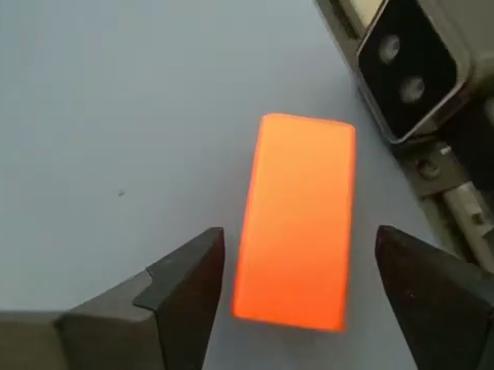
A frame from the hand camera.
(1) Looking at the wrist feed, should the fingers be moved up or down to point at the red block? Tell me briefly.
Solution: Going by the hand-eye camera, the hand must shift toward the red block up.
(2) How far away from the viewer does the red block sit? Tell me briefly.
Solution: Along the camera's viewing axis, the red block is 9.5 cm out.
